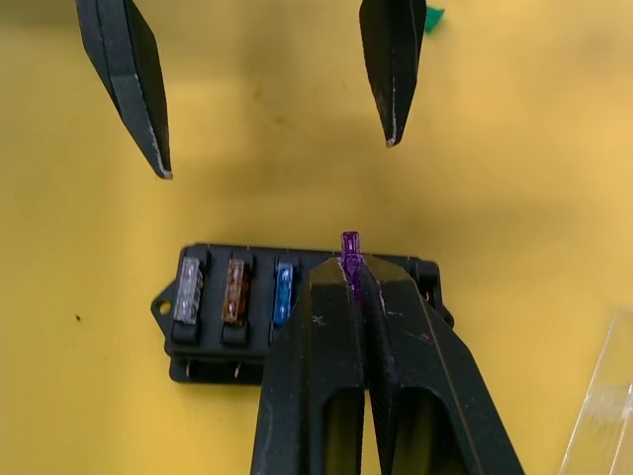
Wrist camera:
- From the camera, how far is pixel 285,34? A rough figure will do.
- I'd estimate 20cm.
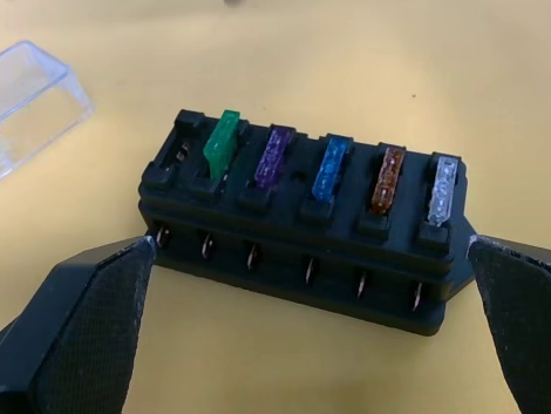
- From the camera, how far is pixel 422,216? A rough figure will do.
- I'd estimate 12cm.
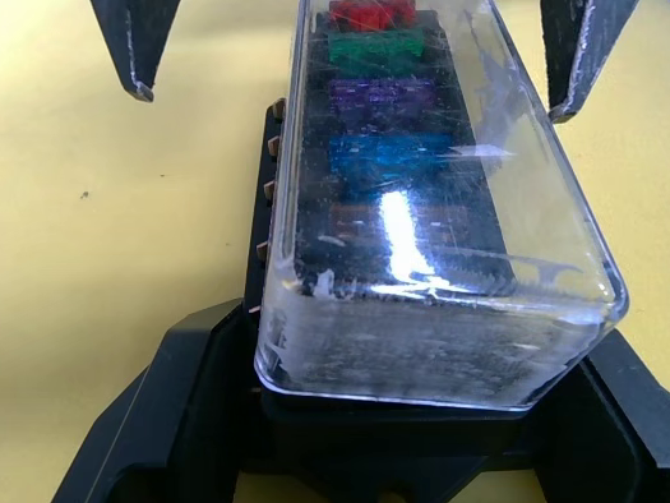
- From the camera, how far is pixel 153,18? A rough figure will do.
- I'd estimate 9cm.
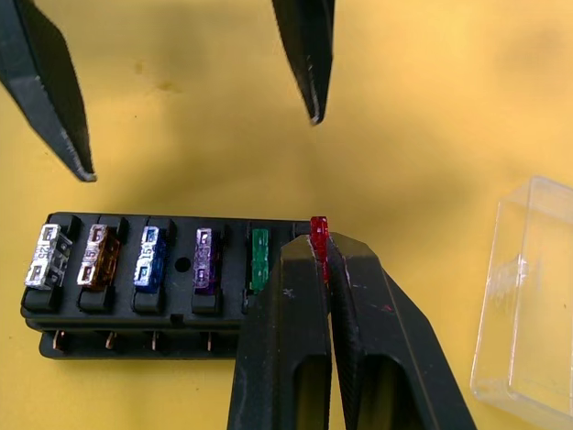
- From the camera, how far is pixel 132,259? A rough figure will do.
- I'd estimate 12cm.
